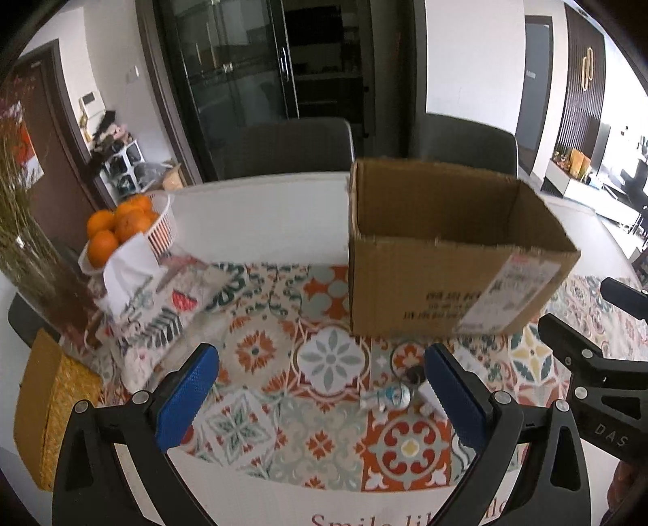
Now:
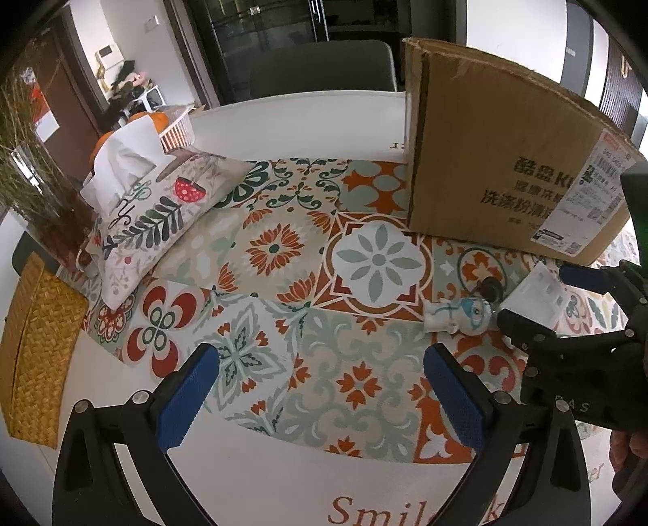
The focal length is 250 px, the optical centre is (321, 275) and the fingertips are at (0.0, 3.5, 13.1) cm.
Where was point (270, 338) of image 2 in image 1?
[258, 416]
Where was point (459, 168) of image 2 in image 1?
[381, 304]
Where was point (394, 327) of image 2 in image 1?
[342, 406]
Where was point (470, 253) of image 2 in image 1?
[401, 346]
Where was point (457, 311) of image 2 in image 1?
[382, 397]
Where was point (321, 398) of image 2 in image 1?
[296, 454]
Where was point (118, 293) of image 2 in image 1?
[137, 383]
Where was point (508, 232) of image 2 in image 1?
[431, 329]
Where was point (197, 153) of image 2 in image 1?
[184, 259]
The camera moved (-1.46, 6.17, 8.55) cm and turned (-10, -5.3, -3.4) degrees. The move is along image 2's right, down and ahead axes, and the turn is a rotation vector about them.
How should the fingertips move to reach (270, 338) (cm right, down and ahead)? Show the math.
In image 1: (258, 416)
Lens distortion: too large to triangulate
Depth by eye: about 18.1 cm
Right of the camera: about -3.8 cm
Down from the camera: about 4.7 cm
From the fingertips = (right, down, depth) - fingertips = (-3.8, 4.7, 18.1) - (0.0, 3.5, 13.1) = (-3.8, 1.2, 5.0) cm
Between the fingers? no
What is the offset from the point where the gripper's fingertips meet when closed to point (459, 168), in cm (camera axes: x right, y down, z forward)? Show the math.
In image 1: (381, 304)
Lens distortion: too large to triangulate
Depth by eye: about 13.6 cm
Right of the camera: about 9.1 cm
Down from the camera: about -7.1 cm
From the fingertips = (right, down, depth) - fingertips = (9.1, -7.1, 13.6) - (0.0, 3.5, 13.1) = (9.1, -10.6, 0.5) cm
Between the fingers? no
